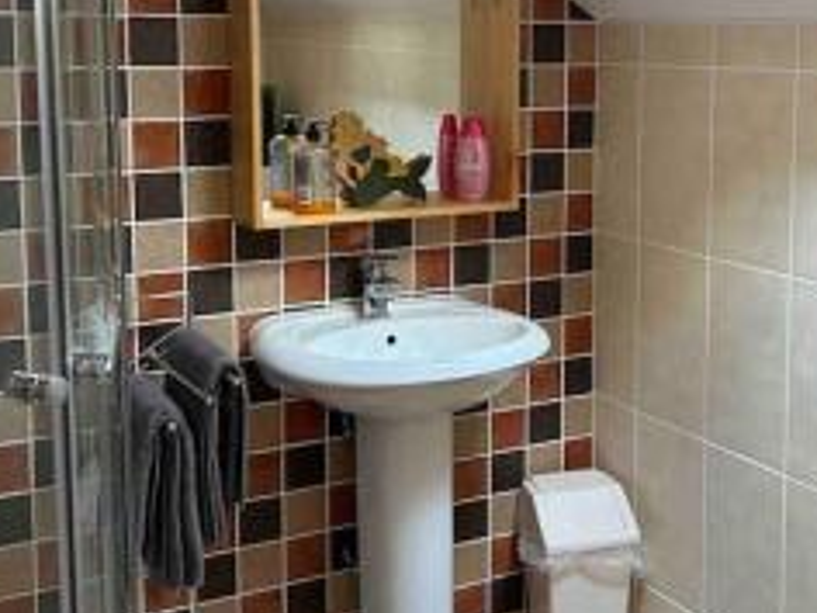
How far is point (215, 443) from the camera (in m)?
2.29
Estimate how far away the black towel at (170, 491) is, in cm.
215.8
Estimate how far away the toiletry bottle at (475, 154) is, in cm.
272.5
